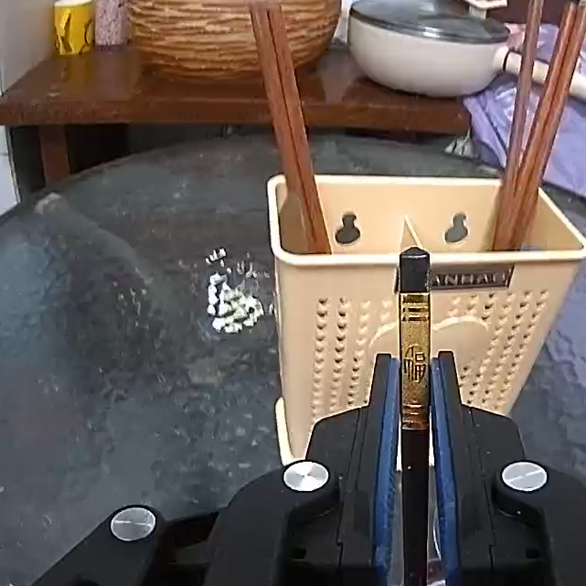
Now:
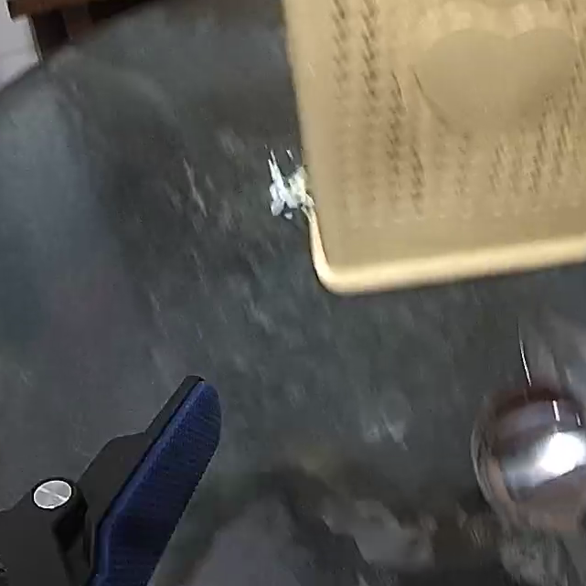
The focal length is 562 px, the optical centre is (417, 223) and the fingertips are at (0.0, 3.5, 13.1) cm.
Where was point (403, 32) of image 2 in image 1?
[364, 330]
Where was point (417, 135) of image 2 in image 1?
[368, 383]
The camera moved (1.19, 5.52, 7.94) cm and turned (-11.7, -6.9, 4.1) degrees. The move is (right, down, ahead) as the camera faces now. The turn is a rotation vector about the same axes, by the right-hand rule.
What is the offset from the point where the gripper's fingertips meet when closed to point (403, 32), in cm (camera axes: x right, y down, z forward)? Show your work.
Match in image 1: (364, 330)
Lens distortion: small
With the camera's turn undone = (364, 330) rotated by (11.7, 6.9, -4.1) degrees = (436, 215)
Disparity in y = 215 − 32 = 183 px
Pixels from centre = 215 − 223 = -8 px
Depth = (focal length × move down − pixels from centre × move ahead) / disparity = (562 × 5.52 − (-8) × 7.94) / 183 = (3102.24 − (-63.52)) / 183 = 3165.76 / 183 = 17.3 cm
Right of the camera ≈ -0.4 cm
Down from the camera ≈ -6.1 cm
Offset = (right, down, depth) − fingertips = (-0.4, -6.1, 17.3) − (0.0, 3.5, 13.1) = (-0.4, -9.6, 4.2) cm
Between the fingers? no
